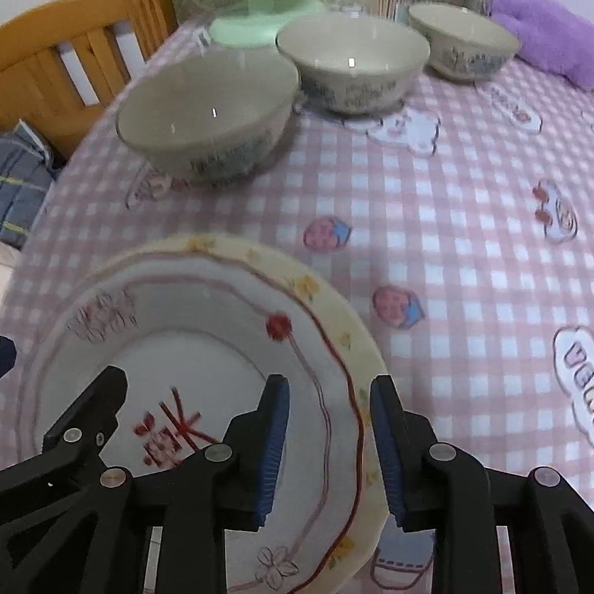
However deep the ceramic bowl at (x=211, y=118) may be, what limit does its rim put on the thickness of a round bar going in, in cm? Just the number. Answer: 11.6
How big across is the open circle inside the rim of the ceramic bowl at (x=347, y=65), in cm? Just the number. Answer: 11.6
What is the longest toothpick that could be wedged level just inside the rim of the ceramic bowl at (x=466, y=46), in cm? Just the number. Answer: 11.3
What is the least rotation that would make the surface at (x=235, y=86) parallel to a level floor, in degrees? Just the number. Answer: 52
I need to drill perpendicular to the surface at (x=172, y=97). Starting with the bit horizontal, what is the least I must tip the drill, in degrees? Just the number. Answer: 38
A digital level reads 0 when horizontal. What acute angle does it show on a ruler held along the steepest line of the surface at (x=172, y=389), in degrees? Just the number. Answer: 3
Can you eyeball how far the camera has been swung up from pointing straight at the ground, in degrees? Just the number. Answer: 23
